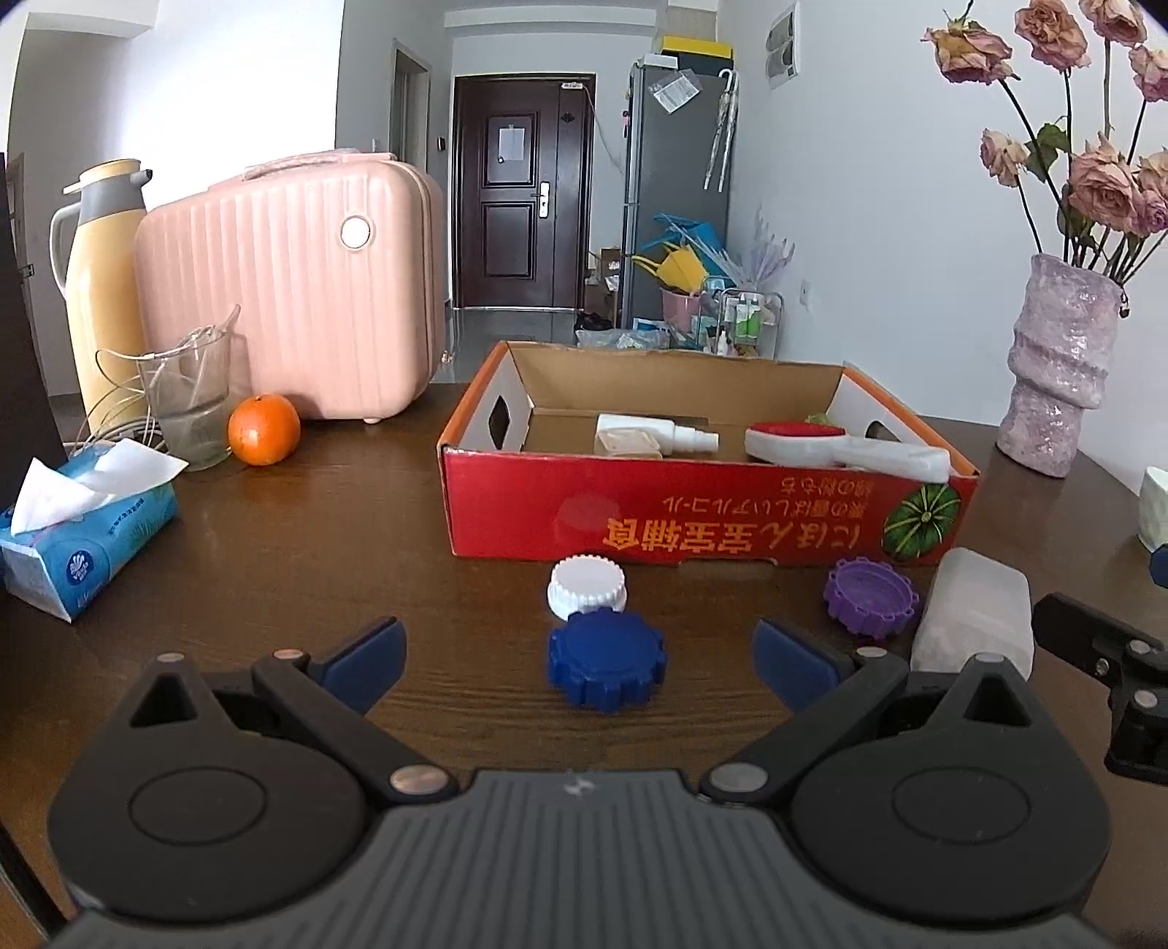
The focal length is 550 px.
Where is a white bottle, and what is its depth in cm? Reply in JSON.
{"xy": [675, 436], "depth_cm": 42.3}
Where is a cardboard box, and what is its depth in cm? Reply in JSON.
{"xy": [525, 485], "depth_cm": 28.1}
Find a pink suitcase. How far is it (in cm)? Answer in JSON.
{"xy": [326, 248], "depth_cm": 38.0}
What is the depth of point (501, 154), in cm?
390.0
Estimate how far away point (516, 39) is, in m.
3.324
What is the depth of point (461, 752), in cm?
19.6
